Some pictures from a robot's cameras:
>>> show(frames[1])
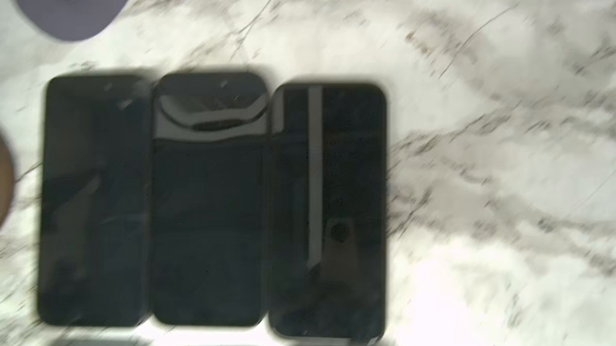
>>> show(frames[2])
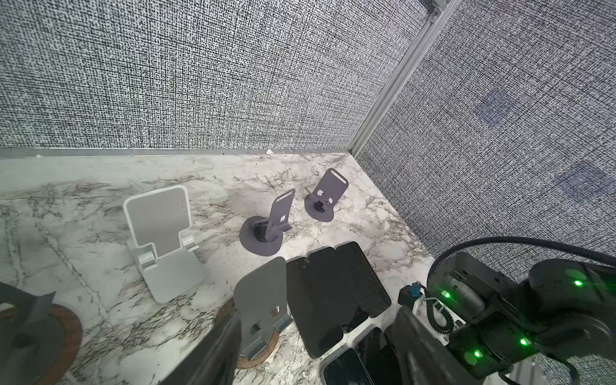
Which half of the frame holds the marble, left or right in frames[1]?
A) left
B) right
B)
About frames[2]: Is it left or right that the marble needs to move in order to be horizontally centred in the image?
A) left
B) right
B)
